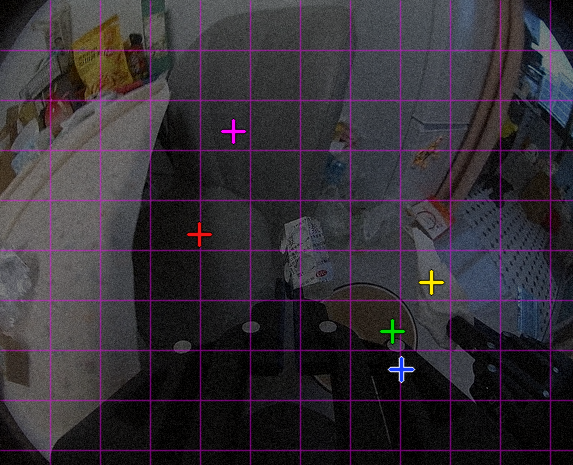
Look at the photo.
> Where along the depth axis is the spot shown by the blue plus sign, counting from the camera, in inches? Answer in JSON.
{"estimate_in": 2}
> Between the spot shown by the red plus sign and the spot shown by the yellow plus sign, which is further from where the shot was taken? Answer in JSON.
{"estimate": "spot shown by the red plus sign"}
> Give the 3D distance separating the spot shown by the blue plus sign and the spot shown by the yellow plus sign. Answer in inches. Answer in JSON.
{"estimate_in": 5}
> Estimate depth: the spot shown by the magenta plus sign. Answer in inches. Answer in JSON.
{"estimate_in": 18}
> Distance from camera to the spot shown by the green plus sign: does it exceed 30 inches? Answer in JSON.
{"estimate": false}
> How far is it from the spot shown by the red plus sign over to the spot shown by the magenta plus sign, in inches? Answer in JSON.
{"estimate_in": 10}
